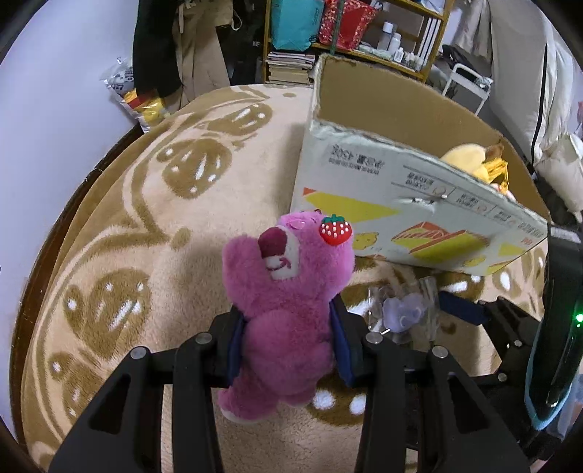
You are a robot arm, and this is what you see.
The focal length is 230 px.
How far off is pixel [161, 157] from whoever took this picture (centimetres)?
23.9 centimetres, roughly.

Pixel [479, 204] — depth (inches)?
I'd say 3.9 inches.

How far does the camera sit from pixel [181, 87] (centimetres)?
Pixel [181, 87] sits about 68.7 centimetres away.

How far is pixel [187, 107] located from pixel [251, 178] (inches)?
The distance is about 10.5 inches.

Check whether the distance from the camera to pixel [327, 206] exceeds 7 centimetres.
yes

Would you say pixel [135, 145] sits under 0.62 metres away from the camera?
yes

